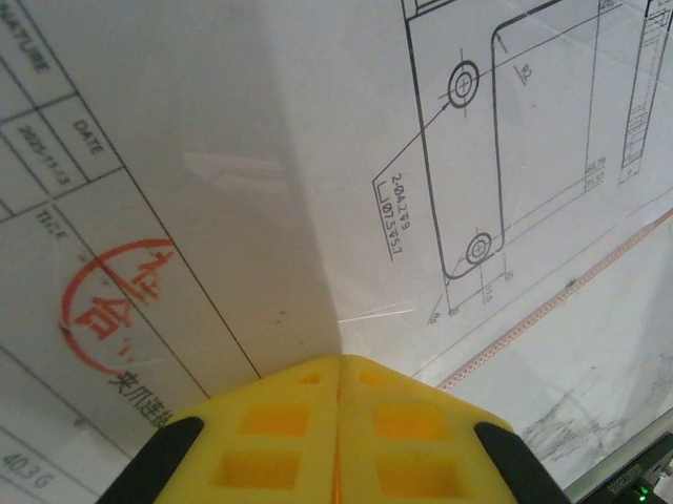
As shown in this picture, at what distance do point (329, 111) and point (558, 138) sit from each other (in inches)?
2.56

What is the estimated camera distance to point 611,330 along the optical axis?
0.17 meters

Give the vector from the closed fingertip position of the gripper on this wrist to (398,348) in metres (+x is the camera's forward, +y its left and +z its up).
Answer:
(0.006, -0.015, 0.006)

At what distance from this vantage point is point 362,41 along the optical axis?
0.06 m

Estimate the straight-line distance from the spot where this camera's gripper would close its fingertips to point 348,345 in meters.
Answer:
0.009

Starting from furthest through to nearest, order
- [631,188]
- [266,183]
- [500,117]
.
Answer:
1. [631,188]
2. [500,117]
3. [266,183]

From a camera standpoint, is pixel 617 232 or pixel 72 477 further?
pixel 617 232

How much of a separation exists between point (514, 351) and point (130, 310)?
11.8 cm

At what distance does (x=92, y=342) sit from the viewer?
0.06 metres

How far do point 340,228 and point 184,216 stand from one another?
0.092 ft

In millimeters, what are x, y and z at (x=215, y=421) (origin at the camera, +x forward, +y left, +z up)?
(63, 19, -27)

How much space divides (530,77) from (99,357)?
0.317 ft

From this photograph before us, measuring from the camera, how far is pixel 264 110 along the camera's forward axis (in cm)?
6.0

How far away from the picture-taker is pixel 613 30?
94 millimetres

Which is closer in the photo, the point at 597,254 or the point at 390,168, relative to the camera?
the point at 390,168

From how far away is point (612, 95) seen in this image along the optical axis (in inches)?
4.09

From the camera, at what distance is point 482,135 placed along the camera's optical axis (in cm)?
8.5

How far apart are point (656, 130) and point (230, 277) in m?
0.13

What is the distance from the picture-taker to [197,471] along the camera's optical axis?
52 millimetres

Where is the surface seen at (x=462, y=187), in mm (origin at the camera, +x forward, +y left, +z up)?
(89, -27, 14)

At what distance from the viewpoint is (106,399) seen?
0.07m

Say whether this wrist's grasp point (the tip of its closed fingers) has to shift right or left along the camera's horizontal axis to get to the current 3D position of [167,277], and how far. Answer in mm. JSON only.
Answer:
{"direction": "left", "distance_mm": 27}

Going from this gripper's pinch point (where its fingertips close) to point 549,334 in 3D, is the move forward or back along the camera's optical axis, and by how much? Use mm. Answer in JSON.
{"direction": "forward", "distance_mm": 47}

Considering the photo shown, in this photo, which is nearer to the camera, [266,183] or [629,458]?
[266,183]

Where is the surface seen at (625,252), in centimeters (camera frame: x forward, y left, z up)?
(14.5, -10.3, -0.1)

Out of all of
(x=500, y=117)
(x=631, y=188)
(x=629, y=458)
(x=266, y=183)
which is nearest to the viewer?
(x=266, y=183)
